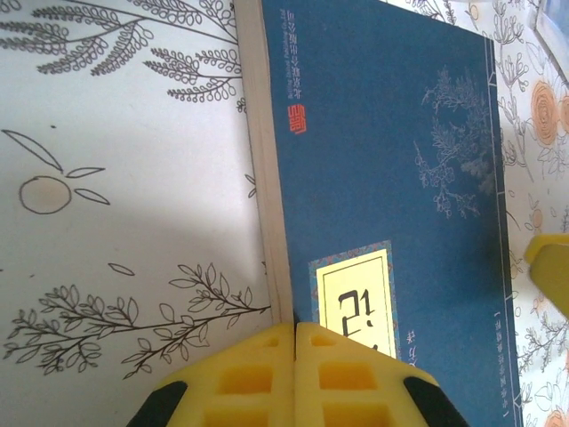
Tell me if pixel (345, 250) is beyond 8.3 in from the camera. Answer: No.
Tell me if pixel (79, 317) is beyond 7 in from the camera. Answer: No.
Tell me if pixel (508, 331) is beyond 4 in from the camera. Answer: Yes.
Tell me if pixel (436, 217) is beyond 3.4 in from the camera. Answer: Yes.
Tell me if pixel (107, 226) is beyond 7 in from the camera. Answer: No.
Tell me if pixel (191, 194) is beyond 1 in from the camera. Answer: Yes.
